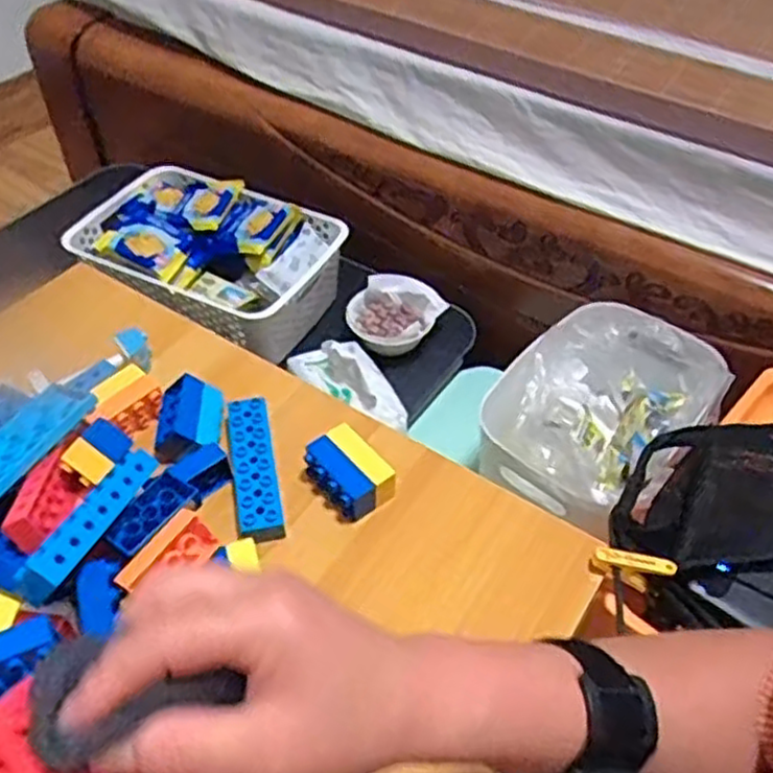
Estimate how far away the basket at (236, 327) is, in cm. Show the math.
Edges: (115, 193), (329, 307)
Physical span ~ 30.6 cm
Span in the image = sqrt((329 - 115)**2 + (307 - 193)**2) = 242 px
Focal length ~ 770 px
Depth = focal length * physical span / span in the image = 770 * 30.6 / 242 = 97.4 cm
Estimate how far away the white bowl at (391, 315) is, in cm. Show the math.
Edges: (421, 281), (366, 348)
Physical span ~ 10.8 cm
Span in the image = sqrt((421 - 366)**2 + (348 - 281)**2) = 87 px
Depth = focal length * physical span / span in the image = 770 * 10.8 / 87 = 95.6 cm
